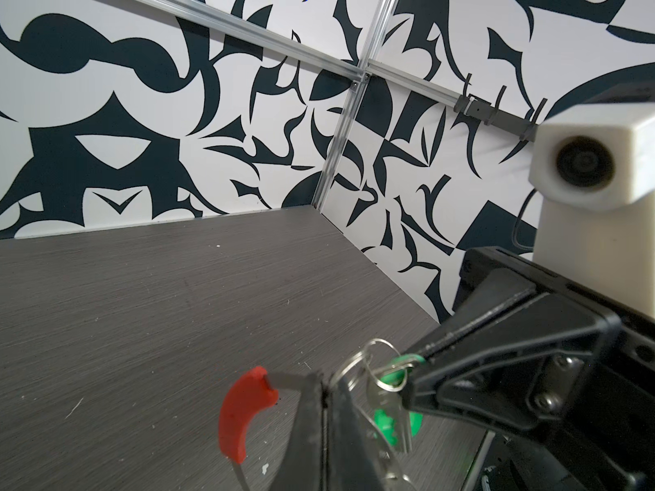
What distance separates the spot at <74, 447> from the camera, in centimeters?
About 30.8cm
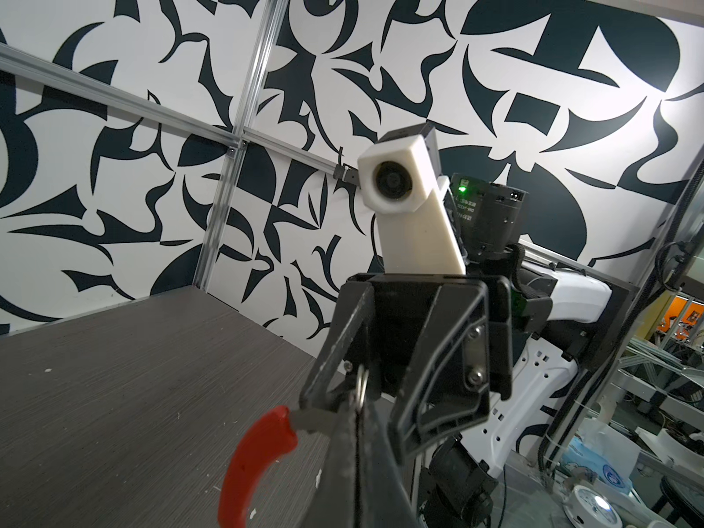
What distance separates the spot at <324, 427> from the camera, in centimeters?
About 11.7cm
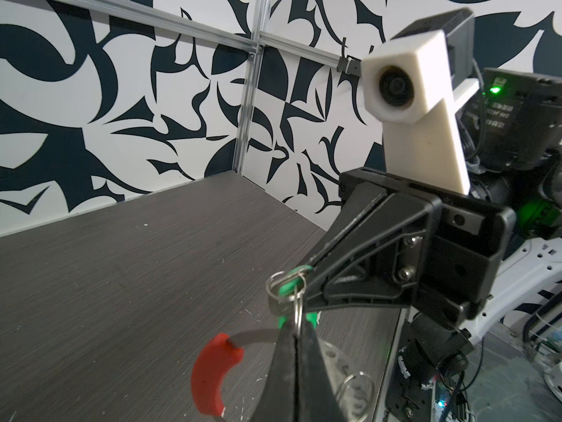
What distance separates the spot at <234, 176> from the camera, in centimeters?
About 91.3cm
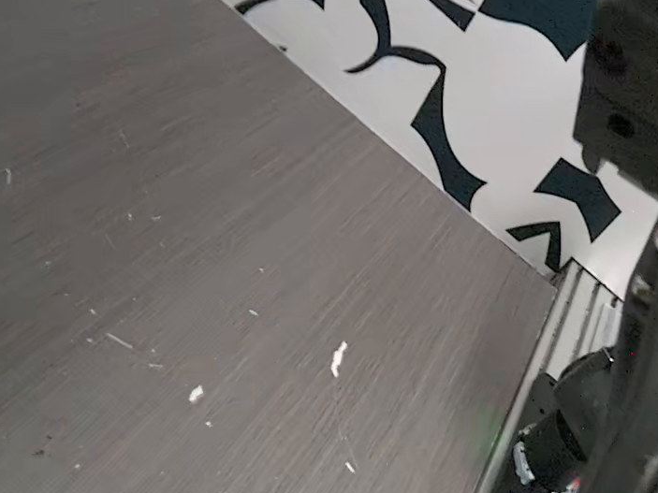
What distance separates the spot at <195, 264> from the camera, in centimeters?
About 54.2cm
